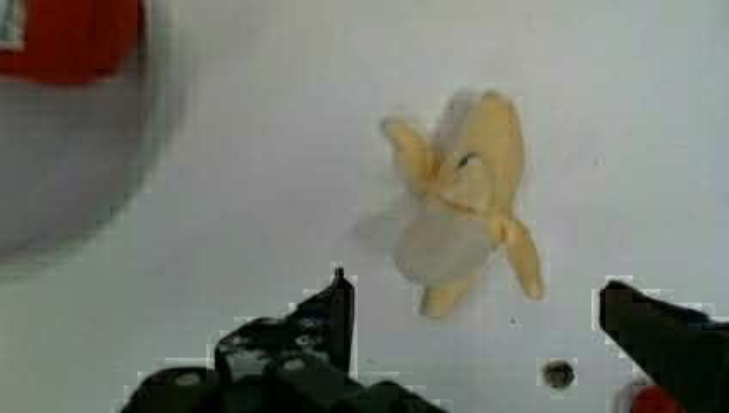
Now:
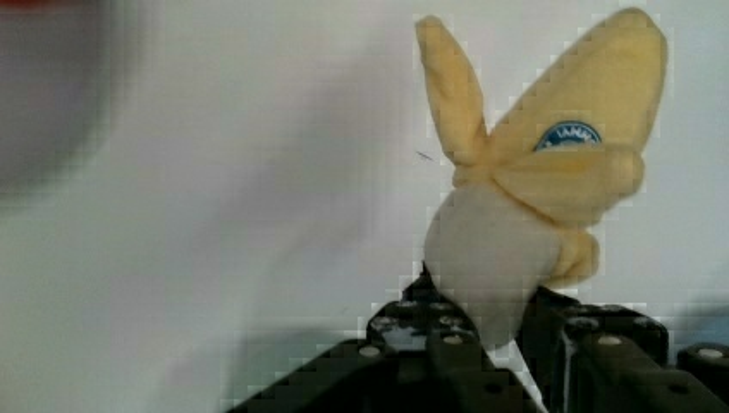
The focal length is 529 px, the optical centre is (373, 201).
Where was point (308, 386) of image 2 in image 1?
on the gripper
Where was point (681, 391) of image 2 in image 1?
on the gripper
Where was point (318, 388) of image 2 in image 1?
on the gripper
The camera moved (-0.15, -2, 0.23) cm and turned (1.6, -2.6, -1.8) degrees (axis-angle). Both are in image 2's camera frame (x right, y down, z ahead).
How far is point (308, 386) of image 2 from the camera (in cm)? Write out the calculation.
In image 1: it moves with the camera, so can't triangulate
Depth ≈ 9.6 cm
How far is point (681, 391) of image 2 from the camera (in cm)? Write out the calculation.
In image 1: it moves with the camera, so can't triangulate
Depth ≈ 8.7 cm
